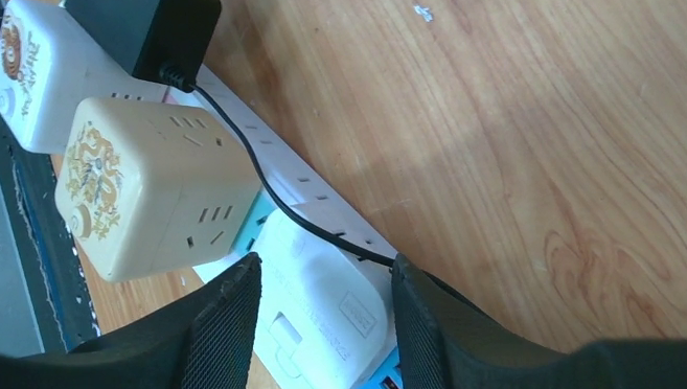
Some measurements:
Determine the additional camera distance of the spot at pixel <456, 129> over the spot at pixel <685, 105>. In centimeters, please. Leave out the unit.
4.3
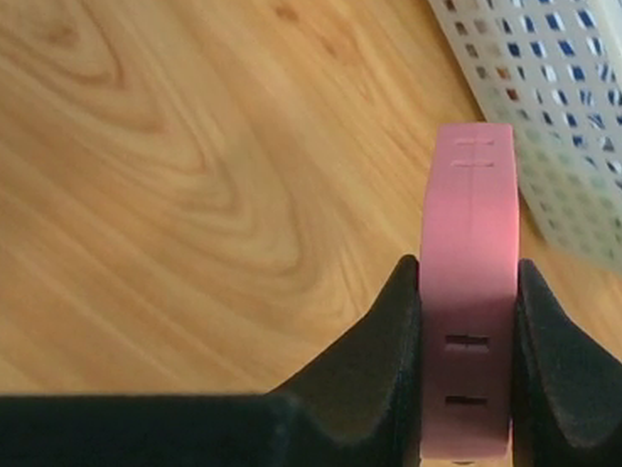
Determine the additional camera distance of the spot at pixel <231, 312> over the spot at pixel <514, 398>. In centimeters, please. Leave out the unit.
15.1
